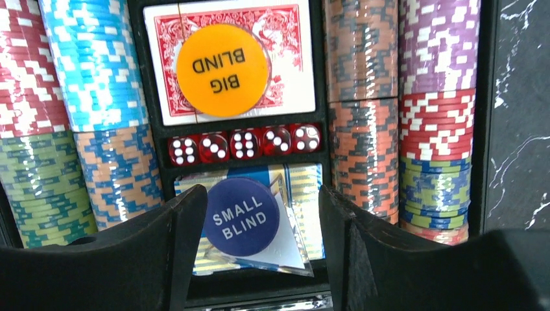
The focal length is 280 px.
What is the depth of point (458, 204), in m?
0.161
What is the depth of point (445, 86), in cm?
14.6
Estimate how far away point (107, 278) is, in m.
0.062
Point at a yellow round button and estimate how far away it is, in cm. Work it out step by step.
Position in the image: (222, 66)
Endpoints: (176, 70), (270, 70)
Span in the image = 270 - 176 = 94 px
True span ~ 5.0 cm
Distance from the camera = focal length * true span / span in the image = 280 * 5.0 / 94 = 14.9 cm
